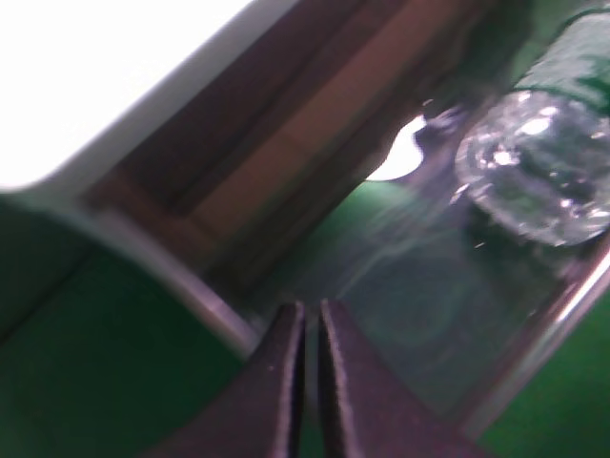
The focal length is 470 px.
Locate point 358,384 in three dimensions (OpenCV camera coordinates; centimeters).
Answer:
(0.9, 2.9, 8.0)

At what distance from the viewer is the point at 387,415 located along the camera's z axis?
0.071m

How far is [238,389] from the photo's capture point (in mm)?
79

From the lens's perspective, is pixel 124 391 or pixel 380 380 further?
pixel 124 391

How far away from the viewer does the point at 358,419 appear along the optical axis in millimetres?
70

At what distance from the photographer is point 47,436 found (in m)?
0.396

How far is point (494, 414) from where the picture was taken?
0.322 metres

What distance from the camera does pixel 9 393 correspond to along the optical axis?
42.4 centimetres

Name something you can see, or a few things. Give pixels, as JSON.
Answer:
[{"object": "clear water bottle", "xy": [538, 176]}]

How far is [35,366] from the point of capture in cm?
43.0

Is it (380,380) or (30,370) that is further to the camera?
(30,370)

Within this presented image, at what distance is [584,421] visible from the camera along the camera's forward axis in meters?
0.310

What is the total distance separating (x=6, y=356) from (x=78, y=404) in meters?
0.101

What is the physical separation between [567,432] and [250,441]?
0.323 metres

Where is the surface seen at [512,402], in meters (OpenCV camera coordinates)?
(0.140, 0.127, 0.324)

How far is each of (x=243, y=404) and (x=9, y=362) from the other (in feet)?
1.527

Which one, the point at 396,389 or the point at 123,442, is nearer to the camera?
the point at 396,389

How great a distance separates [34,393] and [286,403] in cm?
43.7
